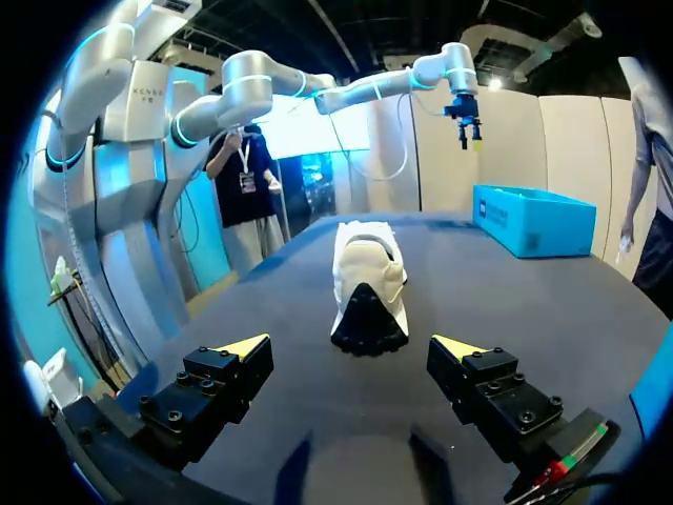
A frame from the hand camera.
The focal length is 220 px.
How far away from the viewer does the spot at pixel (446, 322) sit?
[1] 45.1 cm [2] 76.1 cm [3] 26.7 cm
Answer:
3
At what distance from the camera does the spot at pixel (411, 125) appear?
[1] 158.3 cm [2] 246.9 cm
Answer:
1
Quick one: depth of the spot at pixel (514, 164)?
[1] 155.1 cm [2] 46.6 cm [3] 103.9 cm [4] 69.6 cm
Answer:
1
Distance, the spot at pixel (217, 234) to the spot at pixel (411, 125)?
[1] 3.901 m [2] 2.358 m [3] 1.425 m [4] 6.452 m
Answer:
2
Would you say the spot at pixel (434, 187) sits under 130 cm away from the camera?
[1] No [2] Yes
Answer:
1
